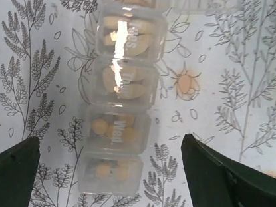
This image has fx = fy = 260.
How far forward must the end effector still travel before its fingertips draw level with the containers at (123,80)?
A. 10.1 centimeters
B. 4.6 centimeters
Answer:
B
